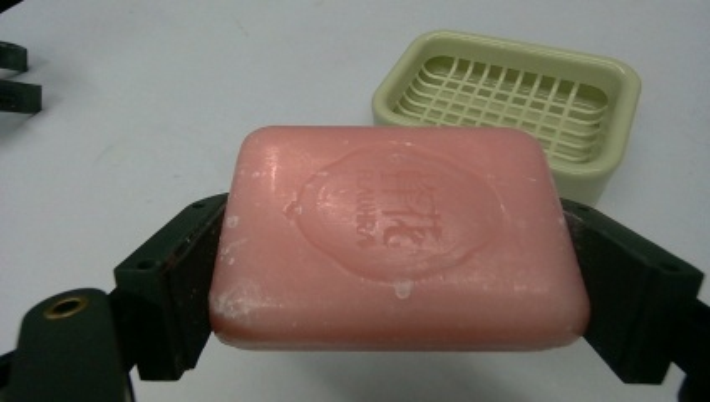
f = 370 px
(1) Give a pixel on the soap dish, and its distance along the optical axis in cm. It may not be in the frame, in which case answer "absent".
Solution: x=509, y=101, 20.7 cm
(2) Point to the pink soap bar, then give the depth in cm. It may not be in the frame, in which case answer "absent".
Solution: x=399, y=240, 7.3 cm
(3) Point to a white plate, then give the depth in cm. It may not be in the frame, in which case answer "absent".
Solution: absent
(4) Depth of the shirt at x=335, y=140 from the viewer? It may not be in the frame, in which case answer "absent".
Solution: absent
